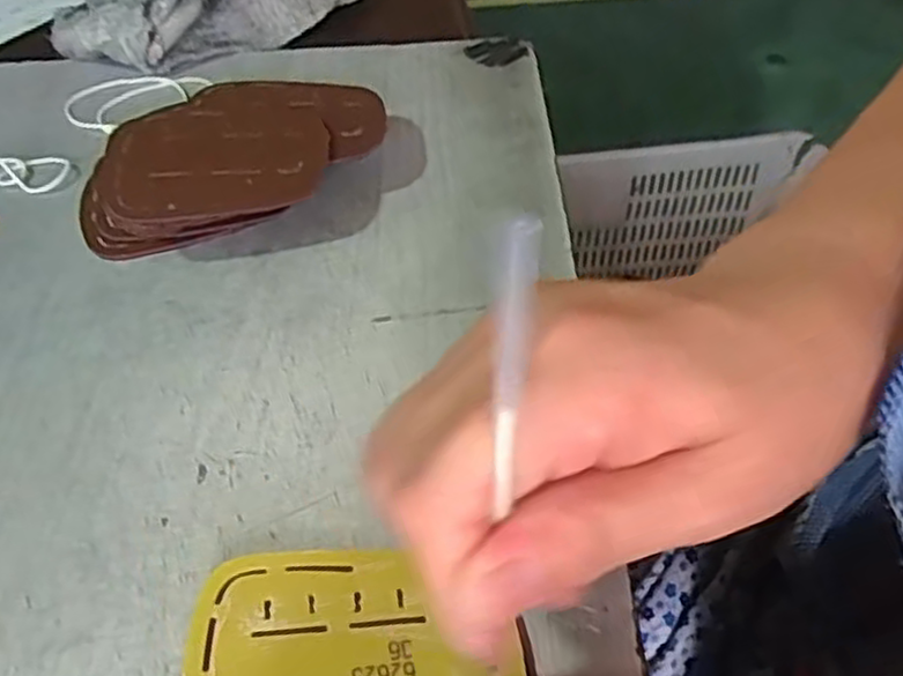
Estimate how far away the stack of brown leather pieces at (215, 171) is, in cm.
34.2
